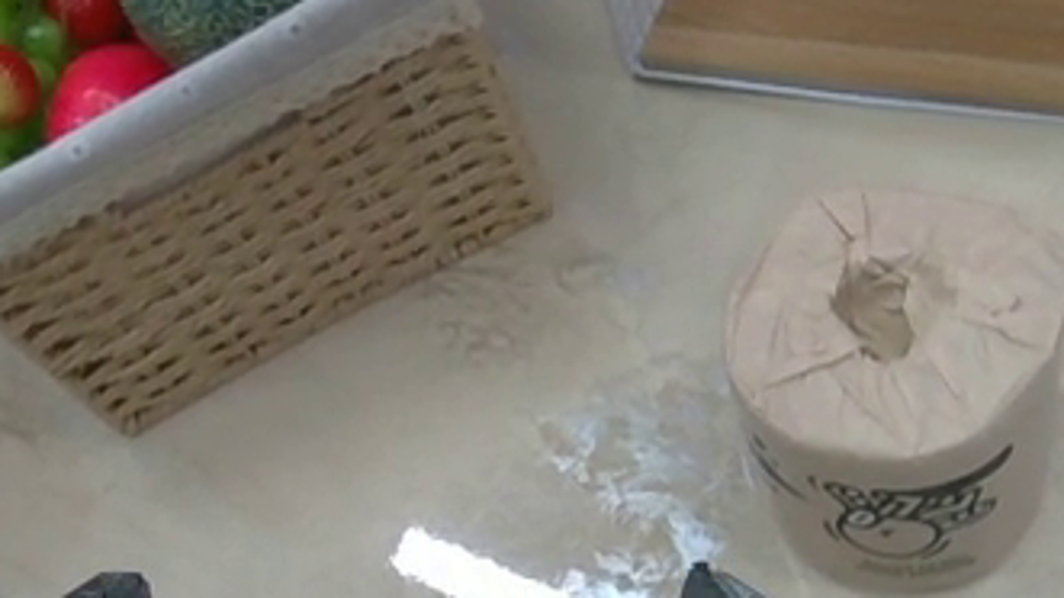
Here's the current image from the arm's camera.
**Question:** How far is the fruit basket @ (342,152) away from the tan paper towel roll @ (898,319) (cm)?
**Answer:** 24.3 cm.

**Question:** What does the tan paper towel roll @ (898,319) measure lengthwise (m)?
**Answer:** 0.142 m.

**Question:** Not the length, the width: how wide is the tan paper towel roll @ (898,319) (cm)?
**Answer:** 10.1 cm.

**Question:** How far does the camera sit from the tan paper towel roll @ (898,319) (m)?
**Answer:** 0.404 m.

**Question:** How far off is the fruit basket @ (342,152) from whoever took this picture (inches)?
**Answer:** 21.1 in.

